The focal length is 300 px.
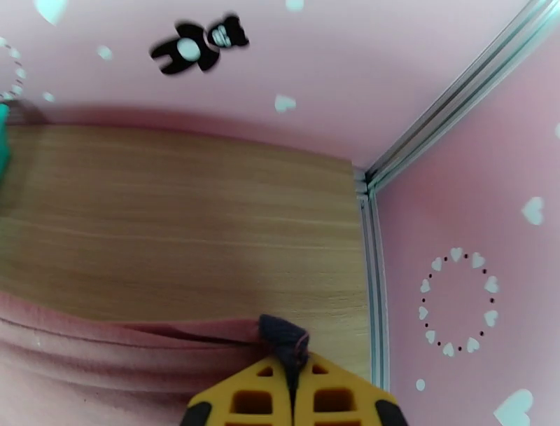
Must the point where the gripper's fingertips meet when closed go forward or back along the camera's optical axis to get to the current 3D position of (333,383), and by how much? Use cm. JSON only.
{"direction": "back", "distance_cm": 2.1}

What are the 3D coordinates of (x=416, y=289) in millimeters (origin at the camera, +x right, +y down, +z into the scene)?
(226, 120, 475)

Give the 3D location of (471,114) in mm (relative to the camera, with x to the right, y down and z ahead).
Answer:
(291, -169, 376)

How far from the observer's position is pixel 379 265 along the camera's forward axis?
22.20 inches

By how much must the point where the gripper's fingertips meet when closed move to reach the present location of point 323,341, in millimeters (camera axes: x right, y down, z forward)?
(52, 139, 342)

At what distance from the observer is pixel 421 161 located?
1.625 feet

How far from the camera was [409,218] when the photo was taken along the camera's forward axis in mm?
521

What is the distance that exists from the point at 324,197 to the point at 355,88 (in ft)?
0.67

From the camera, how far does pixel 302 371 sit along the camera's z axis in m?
0.08

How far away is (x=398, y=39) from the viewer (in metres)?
0.32

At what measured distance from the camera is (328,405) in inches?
2.79

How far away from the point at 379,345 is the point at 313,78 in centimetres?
47.8

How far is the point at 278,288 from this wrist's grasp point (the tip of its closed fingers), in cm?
35.7

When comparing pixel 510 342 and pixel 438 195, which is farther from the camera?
pixel 438 195

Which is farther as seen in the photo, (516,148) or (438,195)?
(438,195)

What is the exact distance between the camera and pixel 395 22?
299 mm

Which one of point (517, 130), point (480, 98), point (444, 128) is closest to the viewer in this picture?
point (517, 130)

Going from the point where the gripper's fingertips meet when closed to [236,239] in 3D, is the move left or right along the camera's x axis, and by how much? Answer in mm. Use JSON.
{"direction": "left", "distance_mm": 83}

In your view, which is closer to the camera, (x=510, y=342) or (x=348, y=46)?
(x=510, y=342)

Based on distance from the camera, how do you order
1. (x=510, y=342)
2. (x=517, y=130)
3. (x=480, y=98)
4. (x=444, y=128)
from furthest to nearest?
1. (x=444, y=128)
2. (x=480, y=98)
3. (x=517, y=130)
4. (x=510, y=342)

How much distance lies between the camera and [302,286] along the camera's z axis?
0.46m

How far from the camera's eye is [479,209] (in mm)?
363

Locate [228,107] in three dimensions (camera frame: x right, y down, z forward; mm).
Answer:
(-98, -184, 450)

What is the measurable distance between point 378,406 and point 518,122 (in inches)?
16.41

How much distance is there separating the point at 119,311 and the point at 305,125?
42.3cm

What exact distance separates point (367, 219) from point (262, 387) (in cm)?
53.5

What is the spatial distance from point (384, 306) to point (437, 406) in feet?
0.77
